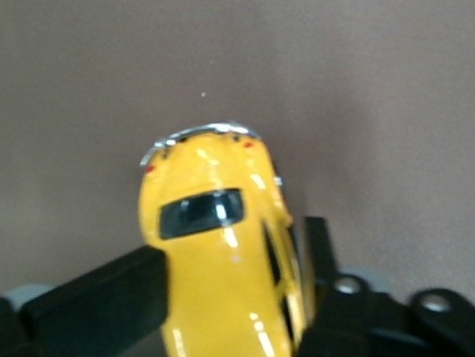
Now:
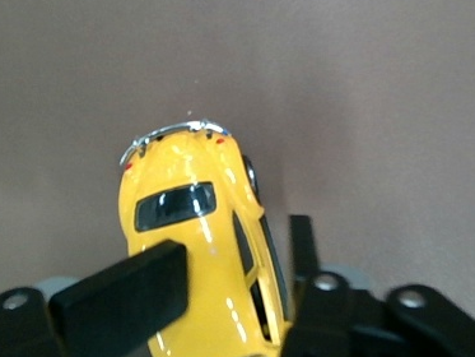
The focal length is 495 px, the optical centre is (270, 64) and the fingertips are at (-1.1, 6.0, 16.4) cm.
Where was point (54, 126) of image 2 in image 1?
[54, 131]
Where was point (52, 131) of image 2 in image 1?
[52, 136]
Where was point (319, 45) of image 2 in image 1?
[338, 46]
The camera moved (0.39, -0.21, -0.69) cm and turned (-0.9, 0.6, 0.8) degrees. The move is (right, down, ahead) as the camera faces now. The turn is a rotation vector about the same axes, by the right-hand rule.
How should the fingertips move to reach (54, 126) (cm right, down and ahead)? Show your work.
In image 1: (54, 131)
Lens distortion: small
With the camera's turn undone = (54, 131) rotated by (0.9, -0.6, -0.8) degrees = (49, 126)
Shift in x = 49 - 54 = -5 px, too small to triangulate
Depth ≈ 18.3 cm
Right of the camera = (x - centre x) × depth / focal length = (54 - 270) × 18.3 / 495 = -8.0 cm
Down from the camera = (y - centre y) × depth / focal length = (126 - 64) × 18.3 / 495 = 2.3 cm
From the fingertips = (right, down, depth) - fingertips = (-8.0, 2.3, 18.3) - (-1.1, 6.0, 16.4) = (-6.9, -3.7, 1.9) cm
Would the fingertips close on that exact spot? no
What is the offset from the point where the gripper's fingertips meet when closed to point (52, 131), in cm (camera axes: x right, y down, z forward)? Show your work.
In image 1: (52, 136)
Lens distortion: small
With the camera's turn undone = (52, 136) rotated by (0.9, -0.6, -0.8) degrees = (47, 131)
Shift in x = 47 - 52 = -5 px, too small to triangulate
Depth ≈ 18.3 cm
Right of the camera = (x - centre x) × depth / focal length = (52 - 270) × 18.3 / 495 = -8.1 cm
Down from the camera = (y - centre y) × depth / focal length = (131 - 64) × 18.3 / 495 = 2.5 cm
From the fingertips = (right, down, depth) - fingertips = (-8.1, 2.5, 18.3) - (-1.1, 6.0, 16.4) = (-7.0, -3.5, 1.9) cm
Would the fingertips close on that exact spot? no
